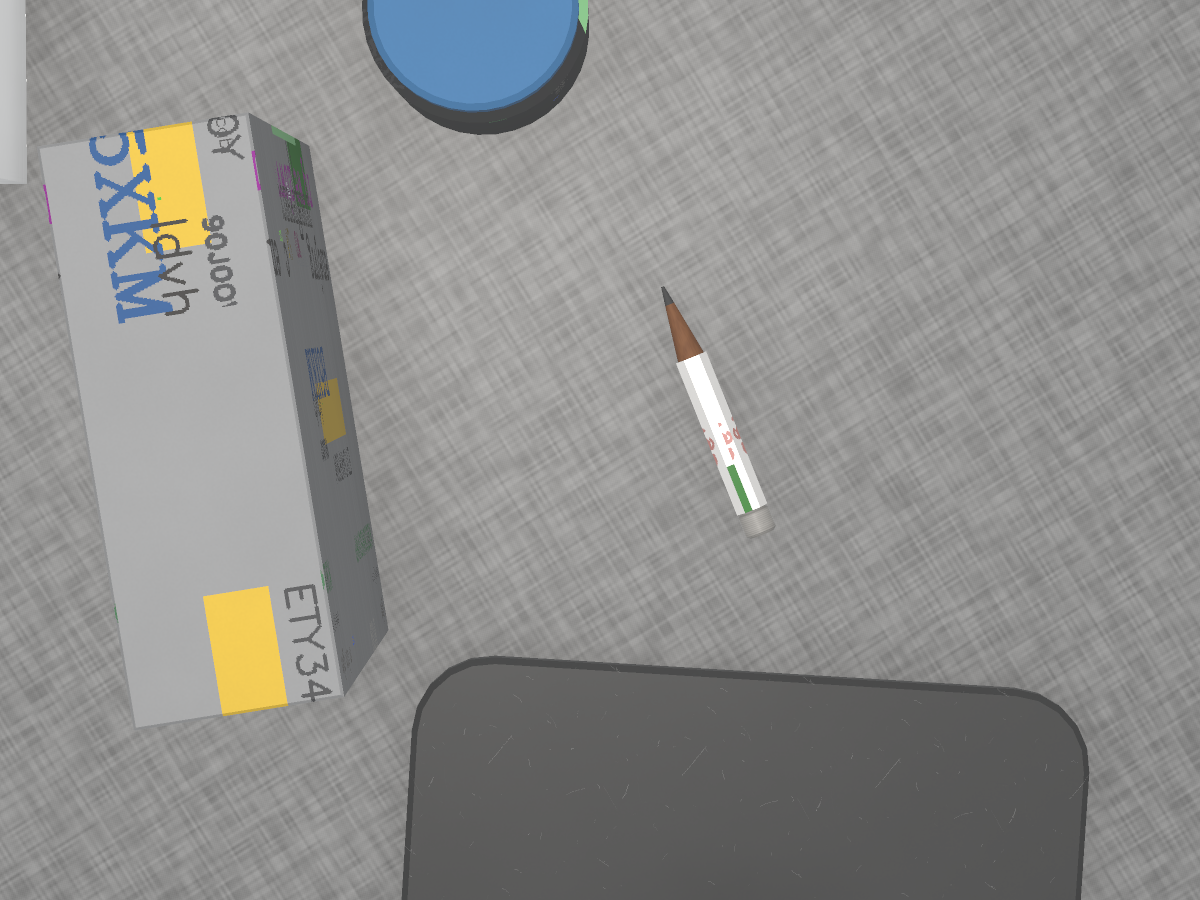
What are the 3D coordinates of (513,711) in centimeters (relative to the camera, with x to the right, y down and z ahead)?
(-2.8, 8.5, 122.4)

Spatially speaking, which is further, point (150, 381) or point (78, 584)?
point (78, 584)

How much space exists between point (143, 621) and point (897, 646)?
12.09 inches

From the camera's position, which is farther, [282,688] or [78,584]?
[78,584]

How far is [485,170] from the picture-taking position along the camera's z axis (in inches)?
48.32

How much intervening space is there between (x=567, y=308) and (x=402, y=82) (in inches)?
5.24

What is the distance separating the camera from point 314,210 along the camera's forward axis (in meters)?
1.203

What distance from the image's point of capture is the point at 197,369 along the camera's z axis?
101.7 centimetres

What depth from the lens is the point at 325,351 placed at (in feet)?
3.784

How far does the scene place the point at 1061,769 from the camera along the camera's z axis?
48.21 inches

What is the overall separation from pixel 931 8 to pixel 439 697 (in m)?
0.274

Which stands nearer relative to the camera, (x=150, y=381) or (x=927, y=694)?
(x=150, y=381)

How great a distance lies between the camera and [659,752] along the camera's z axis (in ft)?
4.017

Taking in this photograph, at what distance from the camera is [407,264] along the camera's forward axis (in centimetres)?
122.8

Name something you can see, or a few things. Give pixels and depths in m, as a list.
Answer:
- box (215, 416): 1.017 m

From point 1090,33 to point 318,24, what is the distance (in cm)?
25.0

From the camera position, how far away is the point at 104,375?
3.336 ft

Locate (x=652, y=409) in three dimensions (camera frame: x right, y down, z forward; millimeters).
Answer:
(17, -13, 1230)
